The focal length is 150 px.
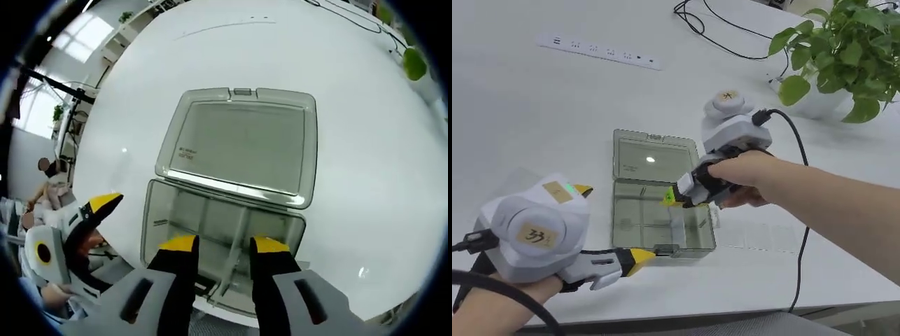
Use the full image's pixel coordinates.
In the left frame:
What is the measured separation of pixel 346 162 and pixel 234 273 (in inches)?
7.32

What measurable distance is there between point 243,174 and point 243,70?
6.41 inches

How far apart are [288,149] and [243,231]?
10.0 centimetres

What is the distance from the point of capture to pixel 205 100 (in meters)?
0.17

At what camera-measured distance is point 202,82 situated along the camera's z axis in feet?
0.68

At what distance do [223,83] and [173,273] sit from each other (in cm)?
22.8

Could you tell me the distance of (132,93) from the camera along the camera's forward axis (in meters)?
0.28

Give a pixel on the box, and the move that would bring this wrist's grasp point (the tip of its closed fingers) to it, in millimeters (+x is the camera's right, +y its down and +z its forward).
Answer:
(158, 211), offset (-86, -13, 38)

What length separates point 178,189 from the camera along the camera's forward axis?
0.621 feet

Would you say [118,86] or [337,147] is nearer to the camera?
[337,147]

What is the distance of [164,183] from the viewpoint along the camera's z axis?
154mm

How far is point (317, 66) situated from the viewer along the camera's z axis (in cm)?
14.9

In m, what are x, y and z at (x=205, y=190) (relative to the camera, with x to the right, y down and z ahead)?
(-0.019, 0.019, 0.144)

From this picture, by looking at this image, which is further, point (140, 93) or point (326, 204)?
point (140, 93)

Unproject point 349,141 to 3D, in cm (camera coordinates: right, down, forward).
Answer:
(15.0, -3.5, 12.8)

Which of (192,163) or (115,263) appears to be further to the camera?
(115,263)

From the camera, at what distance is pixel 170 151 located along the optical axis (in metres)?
0.17

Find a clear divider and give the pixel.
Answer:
[235, 246]

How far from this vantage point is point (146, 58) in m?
0.31
